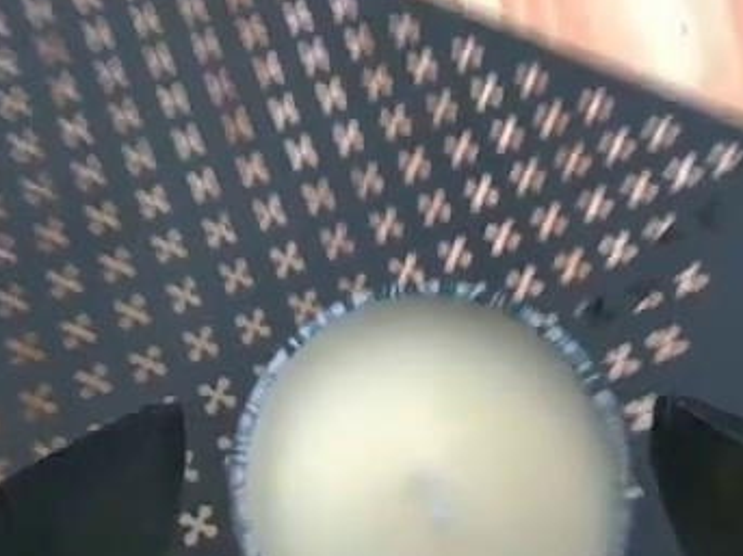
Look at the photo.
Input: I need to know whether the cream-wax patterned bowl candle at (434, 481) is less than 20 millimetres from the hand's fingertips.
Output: Yes.
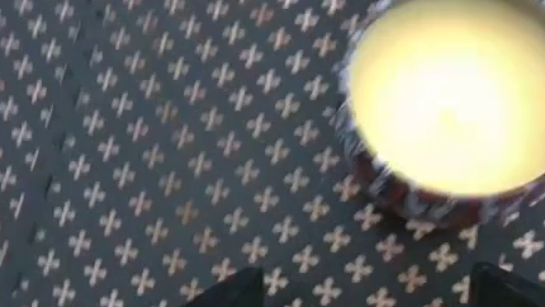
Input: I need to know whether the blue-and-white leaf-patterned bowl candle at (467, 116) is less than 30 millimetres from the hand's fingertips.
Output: No.
